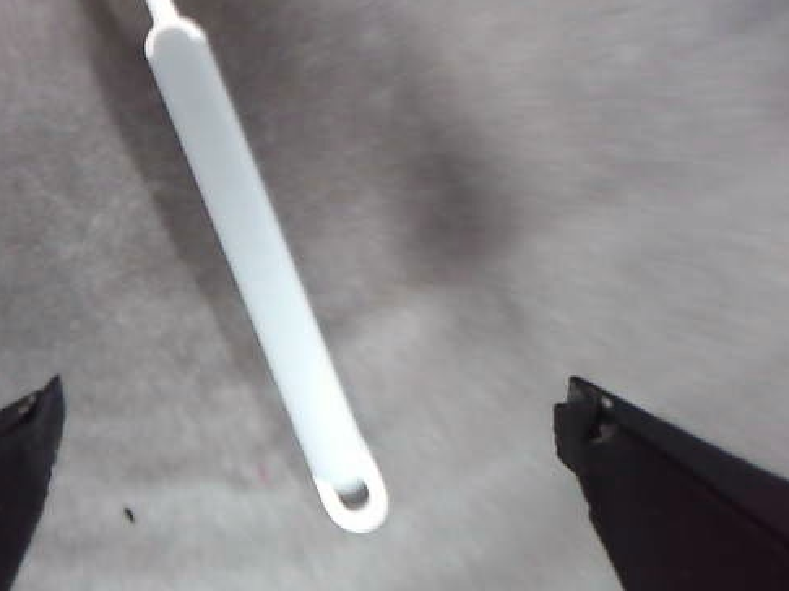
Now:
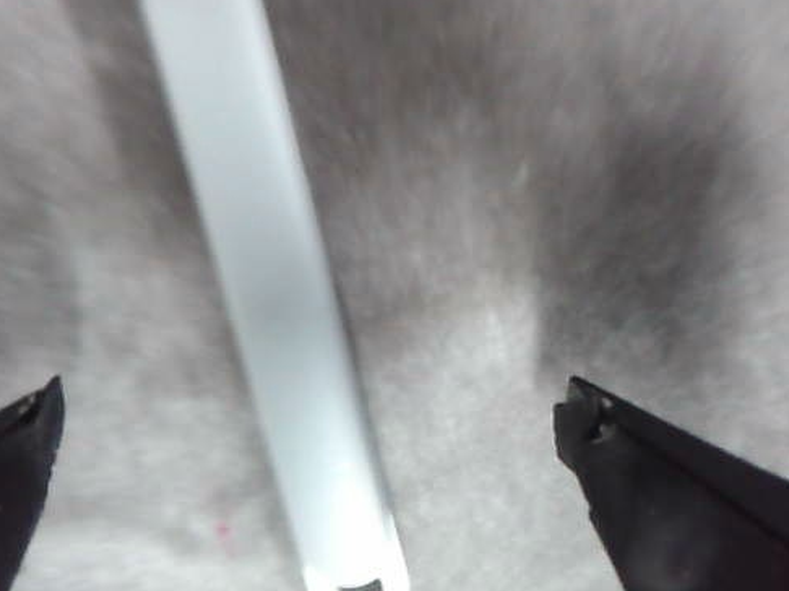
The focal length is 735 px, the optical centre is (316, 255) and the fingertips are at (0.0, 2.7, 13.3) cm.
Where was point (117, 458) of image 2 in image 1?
[190, 432]
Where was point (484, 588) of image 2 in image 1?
[433, 490]
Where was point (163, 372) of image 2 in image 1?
[213, 373]
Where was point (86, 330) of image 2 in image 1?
[163, 350]
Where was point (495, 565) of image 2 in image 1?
[437, 473]
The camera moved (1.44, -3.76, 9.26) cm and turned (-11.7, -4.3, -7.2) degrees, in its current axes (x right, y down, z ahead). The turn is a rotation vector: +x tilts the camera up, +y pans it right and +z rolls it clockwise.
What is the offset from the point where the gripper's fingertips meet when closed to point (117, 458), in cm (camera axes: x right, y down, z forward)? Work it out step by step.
Match in image 1: (190, 432)
Lens distortion: small
With the camera's turn undone = (190, 432) rotated by (11.7, 4.3, 7.2) degrees = (238, 265)
Shift in y = 265 - 458 = -193 px
Pixels from centre = 265 - 255 = 10 px
Depth = (focal length * move down - pixels from centre * move ahead) / shift = (735 * (-3.76) - 10 * 9.26) / (-193) = (-2763.6 - 92.6) / (-193) = -2856.2 / (-193) = 14.8 cm
Right of the camera = (x - centre x) * depth / focal length = (117 - 316) * 14.8 / 735 = -4.0 cm
Down from the camera = (y - centre y) * depth / focal length = (458 - 255) * 14.8 / 735 = 4.1 cm
From the fingertips = (right, down, depth) - fingertips = (-4.0, 4.1, 14.8) - (0.0, 2.7, 13.3) = (-4.0, 1.4, 1.5) cm
Between the fingers? maybe
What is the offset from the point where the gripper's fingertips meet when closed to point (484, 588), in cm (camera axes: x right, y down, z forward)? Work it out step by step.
Match in image 1: (433, 490)
Lens distortion: small
With the camera's turn undone = (433, 490) rotated by (11.7, 4.3, 7.2) degrees = (463, 351)
Shift in y = 351 - 588 = -237 px
Pixels from centre = 351 - 255 = 96 px
Depth = (focal length * move down - pixels from centre * move ahead) / shift = (735 * (-3.76) - 96 * 9.26) / (-237) = (-2763.6 - 888.96) / (-237) = -3652.56 / (-237) = 15.4 cm
Right of the camera = (x - centre x) * depth / focal length = (484 - 316) * 15.4 / 735 = 3.5 cm
Down from the camera = (y - centre y) * depth / focal length = (588 - 255) * 15.4 / 735 = 7.0 cm
From the fingertips = (right, down, depth) - fingertips = (3.5, 7.0, 15.4) - (0.0, 2.7, 13.3) = (3.5, 4.3, 2.1) cm
Between the fingers? no
